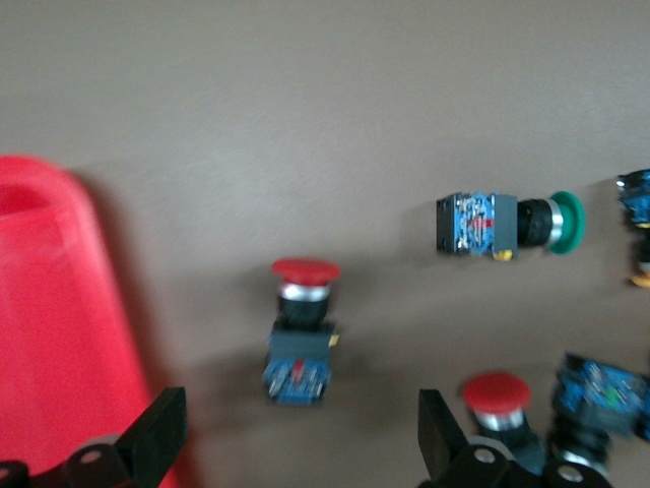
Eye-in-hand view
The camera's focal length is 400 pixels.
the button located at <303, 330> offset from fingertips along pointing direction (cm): 6.3
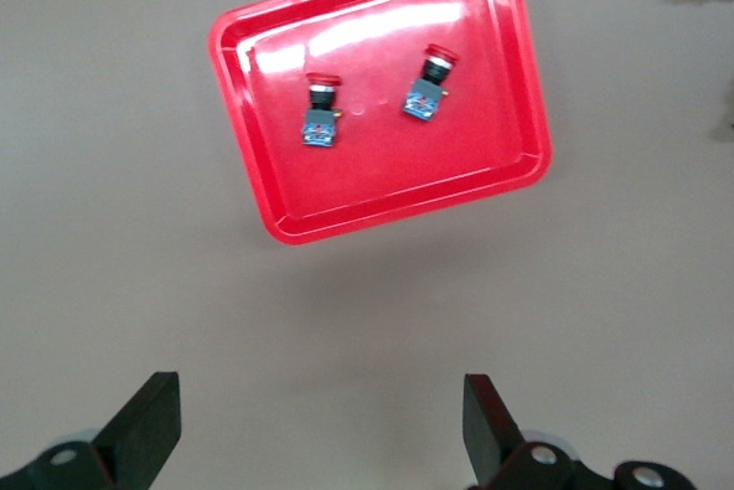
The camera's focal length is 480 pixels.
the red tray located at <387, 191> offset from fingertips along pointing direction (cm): 40.8
